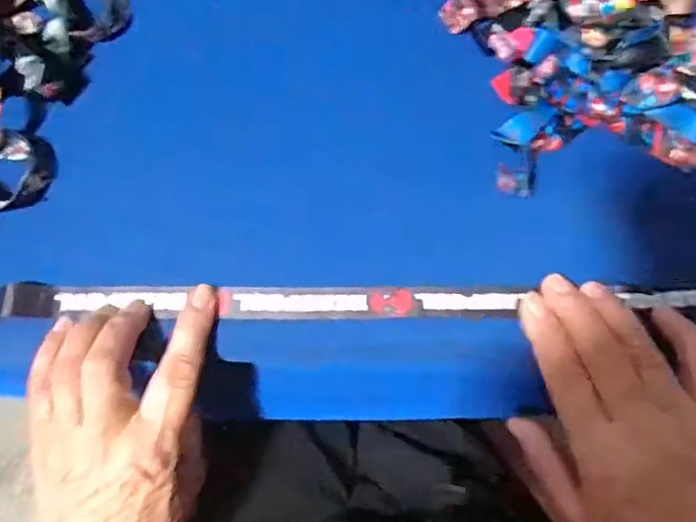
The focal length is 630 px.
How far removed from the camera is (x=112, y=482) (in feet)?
1.10

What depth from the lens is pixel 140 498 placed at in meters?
0.34

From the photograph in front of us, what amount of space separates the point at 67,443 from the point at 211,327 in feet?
0.30

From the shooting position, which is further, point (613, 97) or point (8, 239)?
point (8, 239)

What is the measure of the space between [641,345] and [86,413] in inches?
11.50

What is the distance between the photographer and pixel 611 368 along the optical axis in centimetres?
32.5

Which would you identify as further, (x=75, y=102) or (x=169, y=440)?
(x=75, y=102)

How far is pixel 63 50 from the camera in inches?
15.57

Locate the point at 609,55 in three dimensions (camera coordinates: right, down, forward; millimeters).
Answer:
(159, -125, 370)

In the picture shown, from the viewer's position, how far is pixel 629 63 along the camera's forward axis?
365mm

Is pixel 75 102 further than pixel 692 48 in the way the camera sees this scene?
Yes

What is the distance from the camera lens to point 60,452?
0.34 metres

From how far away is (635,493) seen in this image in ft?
1.02

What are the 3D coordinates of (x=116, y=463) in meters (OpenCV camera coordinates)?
(-0.119, 0.104, 0.334)

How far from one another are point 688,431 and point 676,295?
0.08 meters

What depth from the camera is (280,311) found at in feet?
1.22

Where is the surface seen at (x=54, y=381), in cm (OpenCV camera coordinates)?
(-15.1, 6.2, 33.5)

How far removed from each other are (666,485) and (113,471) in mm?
281

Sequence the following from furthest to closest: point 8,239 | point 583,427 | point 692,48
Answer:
point 8,239 → point 692,48 → point 583,427

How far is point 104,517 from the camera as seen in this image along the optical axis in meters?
0.34

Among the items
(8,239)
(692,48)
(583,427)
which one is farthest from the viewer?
(8,239)

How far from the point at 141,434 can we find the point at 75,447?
3.2 centimetres

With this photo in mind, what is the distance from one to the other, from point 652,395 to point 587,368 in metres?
0.04
